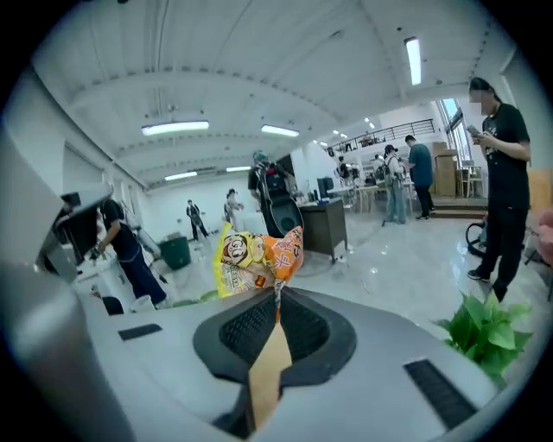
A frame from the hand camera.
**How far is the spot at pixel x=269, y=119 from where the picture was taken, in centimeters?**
277.7 centimeters.

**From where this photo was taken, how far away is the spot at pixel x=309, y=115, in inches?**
110.5 inches.

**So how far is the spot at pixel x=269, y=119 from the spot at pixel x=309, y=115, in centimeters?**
107.5 centimeters.

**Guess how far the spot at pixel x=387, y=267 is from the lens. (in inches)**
46.1 inches.

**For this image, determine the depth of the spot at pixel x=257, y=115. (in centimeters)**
250.2 centimeters.

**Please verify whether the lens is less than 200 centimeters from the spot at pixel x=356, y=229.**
No.

